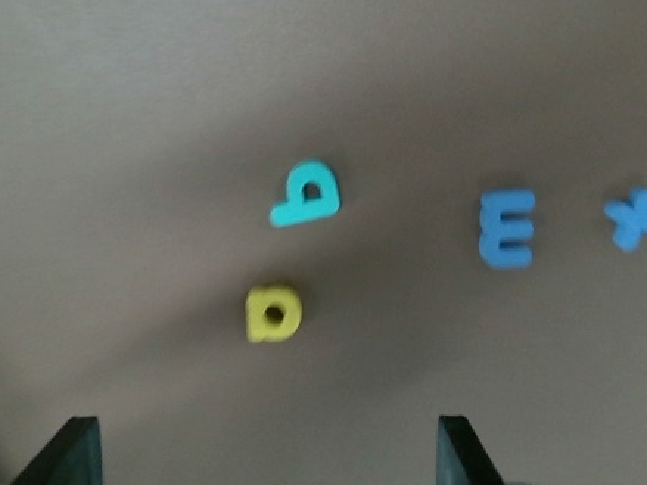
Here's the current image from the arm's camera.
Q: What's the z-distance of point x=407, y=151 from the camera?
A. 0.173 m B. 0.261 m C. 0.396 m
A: B.
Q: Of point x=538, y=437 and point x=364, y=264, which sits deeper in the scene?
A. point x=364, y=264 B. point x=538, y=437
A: B.
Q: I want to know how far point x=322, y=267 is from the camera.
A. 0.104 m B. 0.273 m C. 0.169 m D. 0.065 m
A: B.
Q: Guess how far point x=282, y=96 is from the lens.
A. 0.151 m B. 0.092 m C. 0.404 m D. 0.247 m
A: D.
